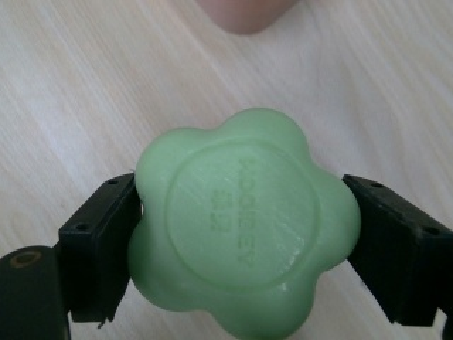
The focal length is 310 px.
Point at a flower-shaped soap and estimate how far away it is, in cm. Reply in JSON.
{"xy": [248, 227], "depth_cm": 7.1}
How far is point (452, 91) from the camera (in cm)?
16.4
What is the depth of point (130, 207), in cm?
8.4
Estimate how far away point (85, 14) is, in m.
0.161
